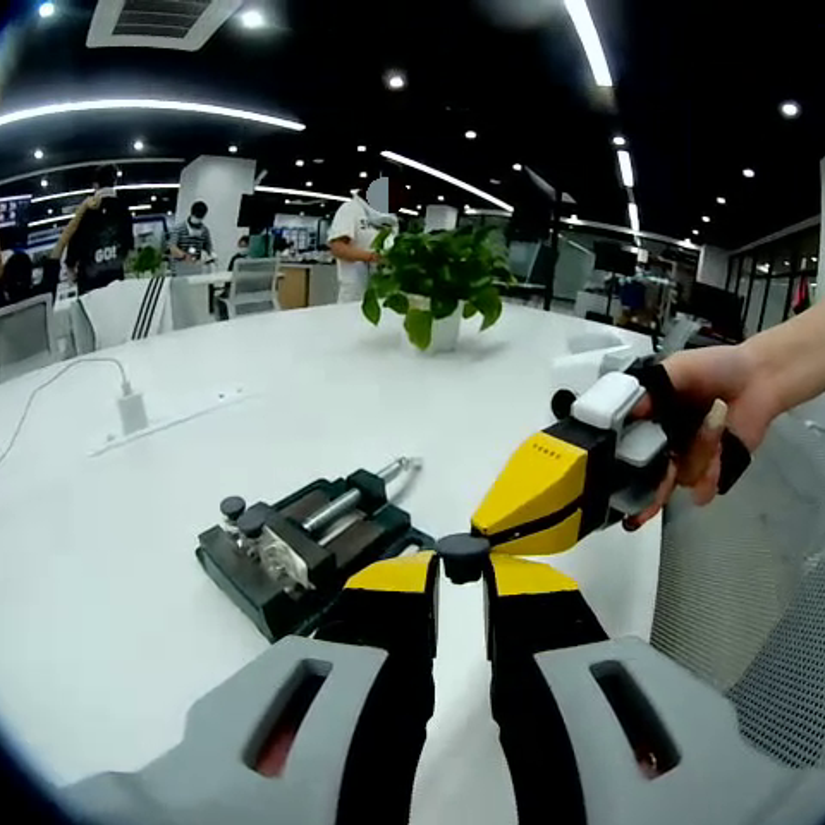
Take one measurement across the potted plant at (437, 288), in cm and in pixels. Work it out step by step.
Real span ≈ 28.3 cm
Endpoints: (366, 288), (497, 288)
Span in the image = 497 - 366 = 131 px
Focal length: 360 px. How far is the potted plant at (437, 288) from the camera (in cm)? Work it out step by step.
Depth = focal length * real span / span in the image = 360 * 28.3 / 131 = 77.8 cm
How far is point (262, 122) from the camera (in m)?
3.327
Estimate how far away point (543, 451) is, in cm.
13.4
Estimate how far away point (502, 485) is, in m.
0.128
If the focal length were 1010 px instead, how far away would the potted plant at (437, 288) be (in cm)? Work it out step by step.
Depth = focal length * real span / span in the image = 1010 * 28.3 / 131 = 218.2 cm
